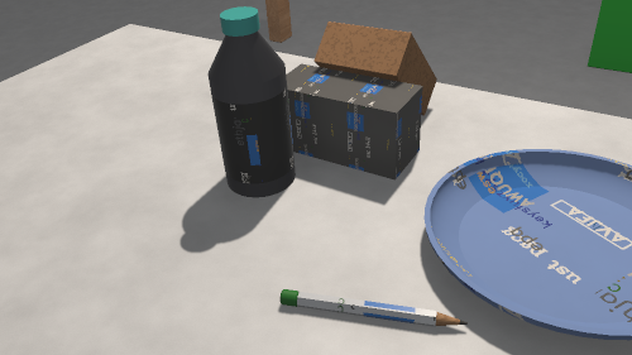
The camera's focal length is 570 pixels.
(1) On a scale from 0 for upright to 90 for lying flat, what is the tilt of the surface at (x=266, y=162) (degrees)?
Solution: ~0 deg
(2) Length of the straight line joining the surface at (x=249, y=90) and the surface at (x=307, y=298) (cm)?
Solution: ~16.6 cm
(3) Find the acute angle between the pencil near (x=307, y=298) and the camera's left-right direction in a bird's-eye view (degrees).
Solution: ~13 deg
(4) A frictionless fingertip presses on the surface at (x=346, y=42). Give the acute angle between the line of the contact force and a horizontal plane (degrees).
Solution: ~47 deg
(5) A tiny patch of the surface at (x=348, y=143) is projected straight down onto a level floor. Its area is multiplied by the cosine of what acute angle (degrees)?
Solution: ~90 deg
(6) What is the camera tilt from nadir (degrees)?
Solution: ~55 deg
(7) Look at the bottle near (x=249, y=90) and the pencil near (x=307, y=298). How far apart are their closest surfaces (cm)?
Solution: ~12.1 cm
